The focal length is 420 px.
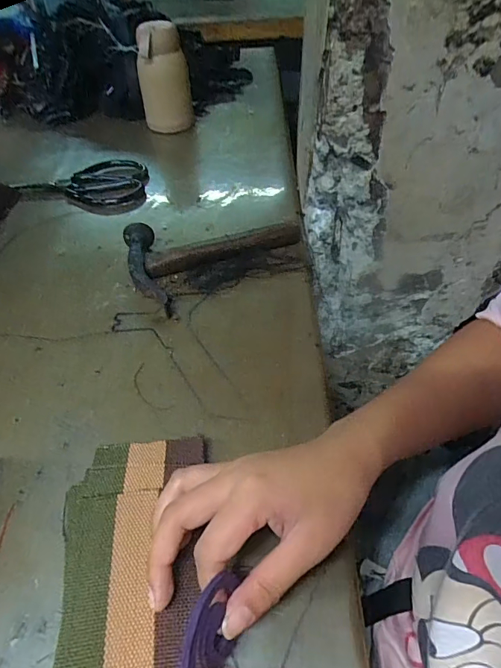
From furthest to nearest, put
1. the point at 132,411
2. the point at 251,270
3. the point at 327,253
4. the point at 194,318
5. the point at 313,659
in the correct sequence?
the point at 327,253 → the point at 251,270 → the point at 194,318 → the point at 132,411 → the point at 313,659

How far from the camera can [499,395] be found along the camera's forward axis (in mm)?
303

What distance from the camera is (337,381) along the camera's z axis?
622 mm

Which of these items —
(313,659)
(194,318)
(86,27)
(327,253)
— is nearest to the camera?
(313,659)

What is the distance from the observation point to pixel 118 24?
0.661 metres

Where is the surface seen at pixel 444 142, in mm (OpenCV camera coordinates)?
(164, -162, 350)

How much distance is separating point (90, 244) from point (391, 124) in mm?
342

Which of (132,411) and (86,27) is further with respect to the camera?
(86,27)

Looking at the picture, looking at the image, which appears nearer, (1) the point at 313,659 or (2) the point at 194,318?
(1) the point at 313,659

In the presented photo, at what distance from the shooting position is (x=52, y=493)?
0.960 ft

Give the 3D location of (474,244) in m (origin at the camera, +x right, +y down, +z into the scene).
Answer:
(0.231, -0.092, 0.428)

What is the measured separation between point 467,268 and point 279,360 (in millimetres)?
247

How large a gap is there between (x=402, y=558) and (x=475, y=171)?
1.130ft

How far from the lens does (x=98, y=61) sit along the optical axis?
688mm

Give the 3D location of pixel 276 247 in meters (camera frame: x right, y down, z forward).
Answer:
(0.029, -0.096, 0.456)

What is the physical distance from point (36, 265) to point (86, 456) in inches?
10.18

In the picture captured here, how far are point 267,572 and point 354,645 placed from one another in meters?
0.075

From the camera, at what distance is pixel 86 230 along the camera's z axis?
1.644ft

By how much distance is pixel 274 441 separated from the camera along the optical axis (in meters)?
0.316

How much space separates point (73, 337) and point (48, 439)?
10.5cm

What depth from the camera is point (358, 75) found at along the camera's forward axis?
0.320 metres

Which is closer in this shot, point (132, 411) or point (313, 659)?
point (313, 659)

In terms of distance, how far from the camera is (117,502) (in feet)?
0.883
